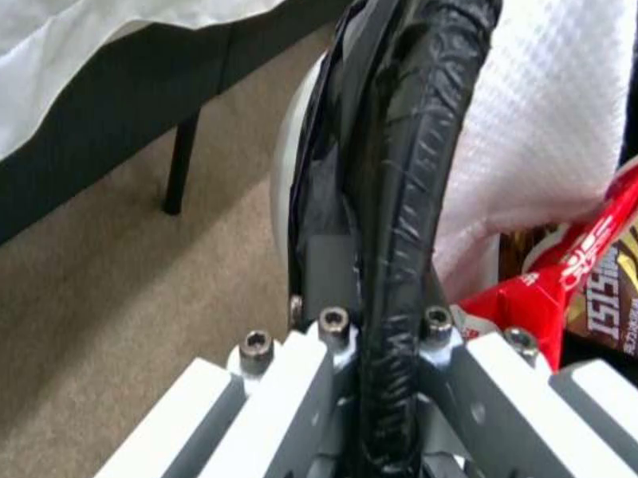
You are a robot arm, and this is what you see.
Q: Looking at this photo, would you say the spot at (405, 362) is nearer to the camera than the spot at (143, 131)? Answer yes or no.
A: yes
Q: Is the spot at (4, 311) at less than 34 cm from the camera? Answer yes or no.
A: no
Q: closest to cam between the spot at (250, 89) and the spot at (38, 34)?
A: the spot at (38, 34)
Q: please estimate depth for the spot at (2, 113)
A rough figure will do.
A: roughly 15 cm
